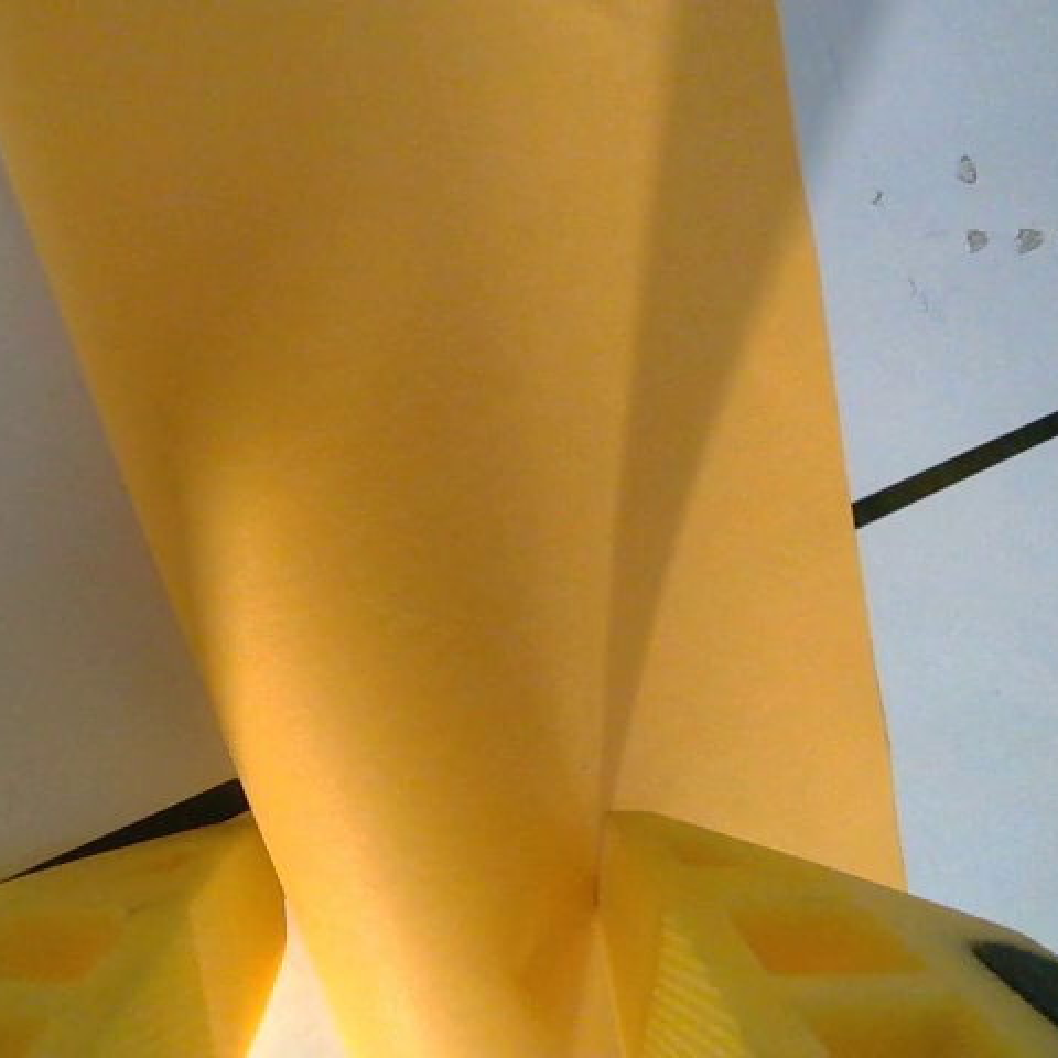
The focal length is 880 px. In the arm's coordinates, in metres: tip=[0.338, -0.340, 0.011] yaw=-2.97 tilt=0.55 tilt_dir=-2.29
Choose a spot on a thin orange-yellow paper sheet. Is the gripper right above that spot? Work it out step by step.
Thin orange-yellow paper sheet: at (437, 287)
Spot straight below the gripper: (418, 846)
Gap right in the picture ≈ 0.002 m
Gap up in the picture ≈ 0.059 m
Picture right, in the arm's axes = (cos(yaw), sin(yaw)) = (cos(-2.97), sin(-2.97)) = (-0.985, -0.171)
Picture up, in the arm's axes = (-sin(yaw), cos(yaw)) = (0.171, -0.985)
Move = gap right × picture right + gap up × picture up = 0.002 × (-0.985, -0.171) + 0.059 × (0.171, -0.985) = (0.008, -0.058) m
Target = tip + move = (0.338, -0.340) + (0.008, -0.058) = (0.346, -0.398) m
Length of the move = √(0.008² + (-0.058)²) = 0.059 m
Lined up (within 0.02 m)? 0.059 ≥ 0.02, so no
